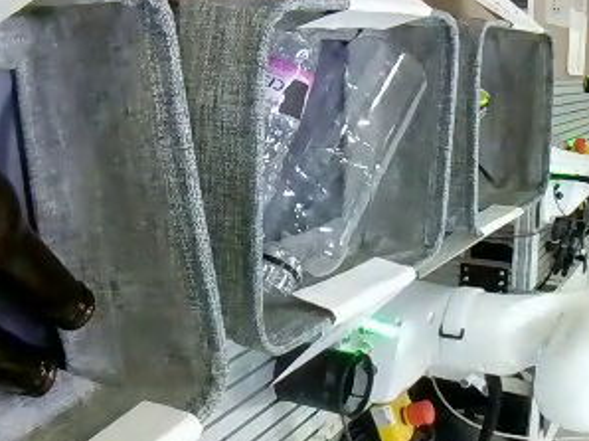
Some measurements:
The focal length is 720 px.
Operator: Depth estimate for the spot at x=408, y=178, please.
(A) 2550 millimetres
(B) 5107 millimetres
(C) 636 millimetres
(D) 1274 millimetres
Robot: C
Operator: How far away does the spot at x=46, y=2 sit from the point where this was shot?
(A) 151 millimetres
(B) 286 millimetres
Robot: B
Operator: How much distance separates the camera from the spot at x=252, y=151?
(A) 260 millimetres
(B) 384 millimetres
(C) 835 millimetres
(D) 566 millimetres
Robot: B
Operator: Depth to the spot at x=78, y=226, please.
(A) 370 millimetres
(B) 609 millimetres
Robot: A
